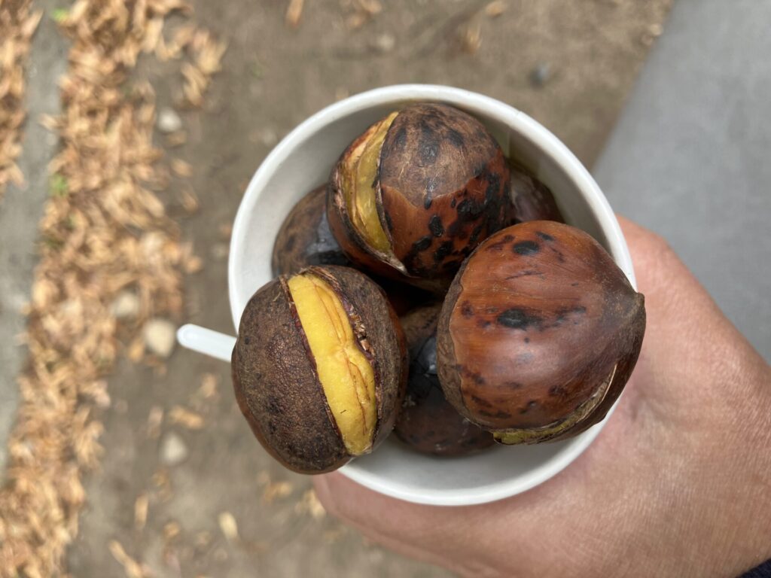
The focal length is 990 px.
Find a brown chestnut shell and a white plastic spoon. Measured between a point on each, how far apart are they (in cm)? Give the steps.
Brown chestnut shell: at (539, 332), depth ≈ 16.5 cm
White plastic spoon: at (205, 342), depth ≈ 20.5 cm
Gap in the image plane ≈ 6.3 cm
Depth gap = 20.5 - 16.5 = 4.0 cm
Straight-line distance = sqrt(gap in the image plane^2 + depth gap^2) = sqrt(6.3^2 + 4.0^2) = 7.5 cm
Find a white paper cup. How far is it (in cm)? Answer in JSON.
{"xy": [314, 171], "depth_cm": 20.4}
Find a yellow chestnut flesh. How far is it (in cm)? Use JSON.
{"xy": [337, 360], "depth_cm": 17.4}
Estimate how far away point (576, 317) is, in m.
0.166
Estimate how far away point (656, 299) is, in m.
0.224
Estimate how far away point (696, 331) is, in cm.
22.2
